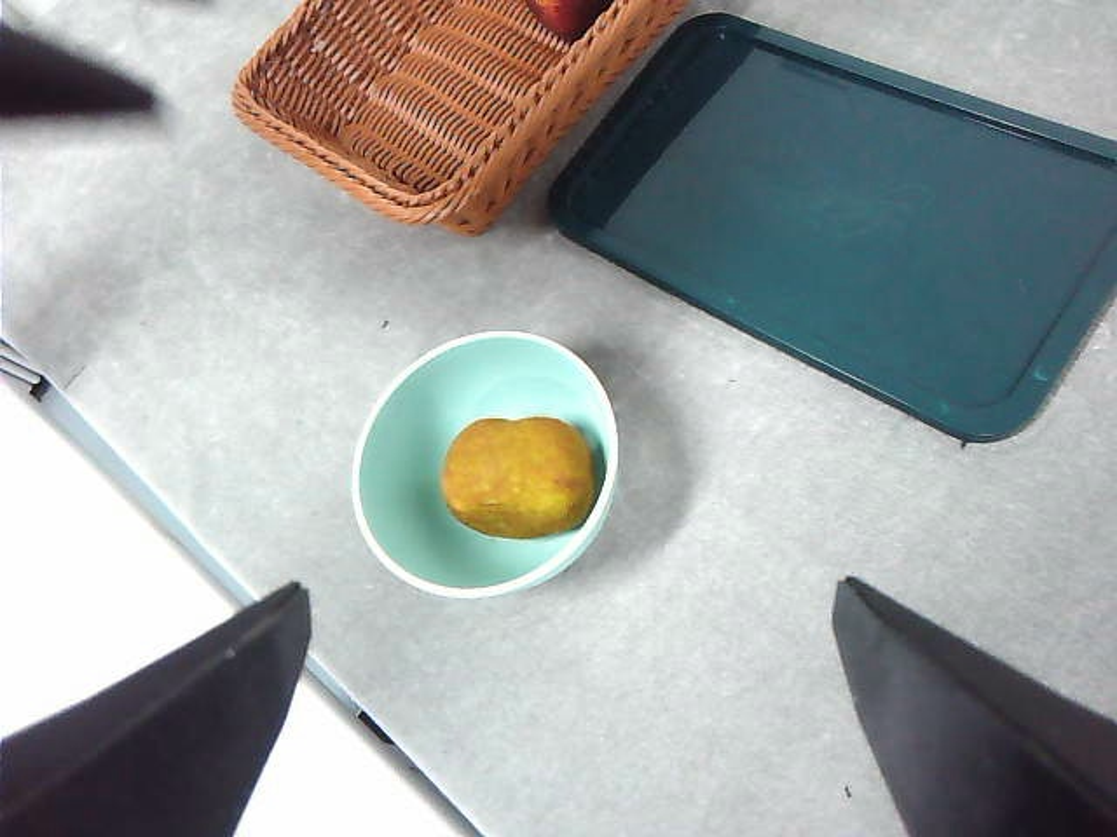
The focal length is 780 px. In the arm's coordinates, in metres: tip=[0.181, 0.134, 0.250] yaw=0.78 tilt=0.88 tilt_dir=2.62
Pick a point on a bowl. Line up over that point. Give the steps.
Bowl: pixel (494, 374)
Spot straight below the gripper: (736, 734)
Gap right in the image ≈ -0.101 m
Gap up in the image ≈ 0.165 m
Image right, in the arm's axes = (cos(yaw), sin(yaw)) = (cos(0.78), sin(0.78)) = (0.711, 0.703)
Image up, in the arm's axes = (-sin(yaw), cos(yaw)) = (-0.703, 0.711)
Move = gap right × image right + gap up × image up = -0.101 × (0.711, 0.703) + 0.165 × (-0.703, 0.711) = (-0.188, 0.046) m
Goal = tip + move = (0.181, 0.134) + (-0.188, 0.046) = (-0.007, 0.180) m
Length of the move = √((-0.188)² + 0.046²) = 0.194 m
Lined up before moving (within 0.02 m)? 0.194 ≥ 0.02, so no
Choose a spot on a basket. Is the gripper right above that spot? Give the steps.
Basket: pixel (428, 105)
Spot straight below the gripper: (736, 734)
Gap right in the image ≈ -0.155 m
Gap up in the image ≈ 0.362 m
Image right, in the arm's axes = (cos(yaw), sin(yaw)) = (cos(0.78), sin(0.78)) = (0.711, 0.703)
Image up, in the arm's axes = (-sin(yaw), cos(yaw)) = (-0.703, 0.711)
Move = gap right × image right + gap up × image up = -0.155 × (0.711, 0.703) + 0.362 × (-0.703, 0.711) = (-0.365, 0.148) m
Goal = tip + move = (0.181, 0.134) + (-0.365, 0.148) = (-0.184, 0.282) m
Length of the move = √((-0.365)² + 0.148²) = 0.394 m
Lined up (within 0.02 m)? 0.394 ≥ 0.02, so no
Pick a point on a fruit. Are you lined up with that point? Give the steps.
Fruit: pixel (517, 478)
Spot straight below the gripper: (736, 734)
Gap right in the image ≈ -0.080 m
Gap up in the image ≈ 0.099 m
Image right, in the arm's axes = (cos(yaw), sin(yaw)) = (cos(0.78), sin(0.78)) = (0.711, 0.703)
Image up, in the arm's axes = (-sin(yaw), cos(yaw)) = (-0.703, 0.711)
Move = gap right × image right + gap up × image up = -0.080 × (0.711, 0.703) + 0.099 × (-0.703, 0.711) = (-0.126, 0.014) m
Goal = tip + move = (0.181, 0.134) + (-0.126, 0.014) = (0.055, 0.148) m
Length of the move = √((-0.126)² + 0.014²) = 0.127 m
Lined up (within 0.02 m)? 0.127 ≥ 0.02, so no
